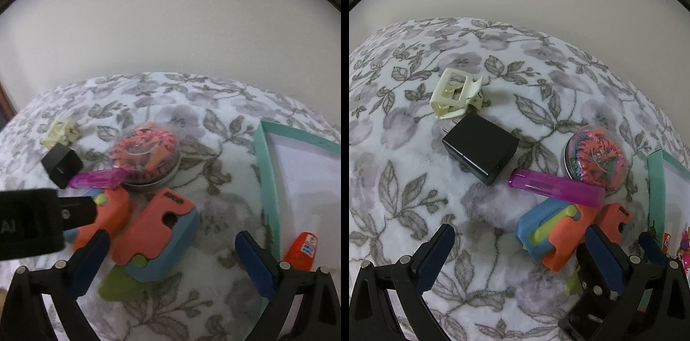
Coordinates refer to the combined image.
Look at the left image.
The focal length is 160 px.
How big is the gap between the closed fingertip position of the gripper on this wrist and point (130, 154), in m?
0.07

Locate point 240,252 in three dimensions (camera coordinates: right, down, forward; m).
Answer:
(0.049, 0.055, 0.093)

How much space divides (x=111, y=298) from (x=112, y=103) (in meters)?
0.28

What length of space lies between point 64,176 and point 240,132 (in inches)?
8.51

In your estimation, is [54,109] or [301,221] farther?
[54,109]

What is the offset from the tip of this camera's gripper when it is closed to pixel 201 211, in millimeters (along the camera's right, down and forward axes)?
(25, -14, 7)

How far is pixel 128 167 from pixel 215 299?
0.422 ft

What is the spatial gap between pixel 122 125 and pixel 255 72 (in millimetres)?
294

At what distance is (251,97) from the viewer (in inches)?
9.47

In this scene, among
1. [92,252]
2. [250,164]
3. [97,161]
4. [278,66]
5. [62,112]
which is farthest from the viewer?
[62,112]

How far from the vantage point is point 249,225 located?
12.0 cm

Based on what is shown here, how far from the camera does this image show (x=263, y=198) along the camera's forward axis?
12.9 cm

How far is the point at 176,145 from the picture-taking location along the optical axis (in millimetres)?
143

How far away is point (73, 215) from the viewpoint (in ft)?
0.26

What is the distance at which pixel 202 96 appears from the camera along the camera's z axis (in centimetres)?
24.4

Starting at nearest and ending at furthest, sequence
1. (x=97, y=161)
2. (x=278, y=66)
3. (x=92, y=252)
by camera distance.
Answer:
(x=92, y=252) < (x=97, y=161) < (x=278, y=66)

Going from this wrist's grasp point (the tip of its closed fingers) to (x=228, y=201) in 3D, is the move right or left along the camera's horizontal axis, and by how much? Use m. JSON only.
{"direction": "right", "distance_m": 0.050}

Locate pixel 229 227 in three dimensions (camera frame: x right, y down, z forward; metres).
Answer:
(0.049, 0.046, 0.121)

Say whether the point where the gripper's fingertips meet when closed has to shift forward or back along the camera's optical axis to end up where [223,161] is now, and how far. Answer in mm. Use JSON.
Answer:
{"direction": "forward", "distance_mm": 36}

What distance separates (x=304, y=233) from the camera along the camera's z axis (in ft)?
0.29

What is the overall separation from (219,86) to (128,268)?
0.31 m

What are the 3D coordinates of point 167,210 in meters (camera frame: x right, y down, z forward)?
(-0.002, 0.029, 0.113)

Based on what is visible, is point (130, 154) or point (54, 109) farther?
point (54, 109)

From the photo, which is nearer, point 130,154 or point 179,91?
point 130,154

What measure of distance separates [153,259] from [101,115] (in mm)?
232

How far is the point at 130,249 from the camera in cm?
9.6

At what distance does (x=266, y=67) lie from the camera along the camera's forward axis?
245 millimetres
